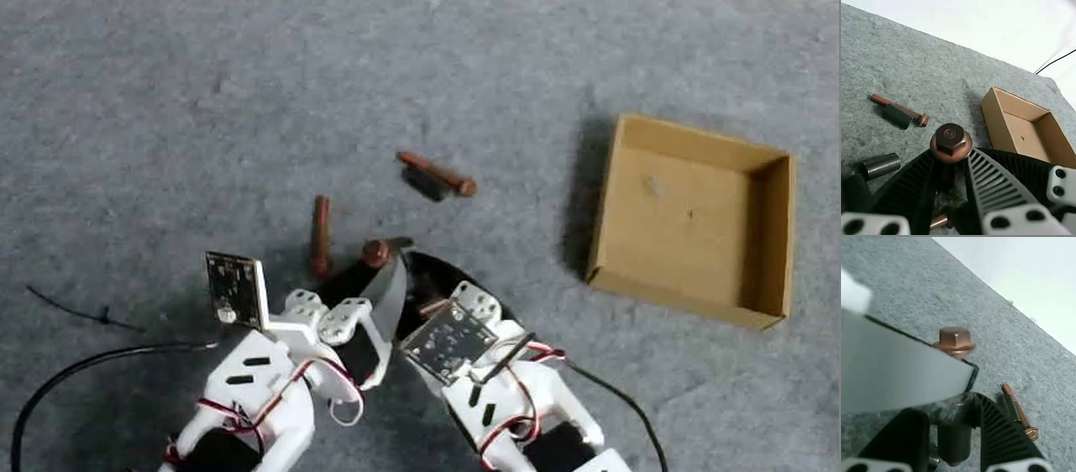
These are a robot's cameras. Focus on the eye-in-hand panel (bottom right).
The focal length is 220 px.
Pixel column 927, row 419 — depth? Answer: 10.4 centimeters.
Could you check which is nearer to the camera, the dark cylindrical sleeve near column 953, row 448 or pixel column 984, row 342? Answer: The dark cylindrical sleeve near column 953, row 448.
Which of these is closer to the viewer: pixel column 1020, row 416 or pixel column 866, row 272? Answer: Pixel column 1020, row 416.
From where the camera sits, does pixel column 1036, row 274 lie nearer than pixel column 842, row 436? Answer: No.
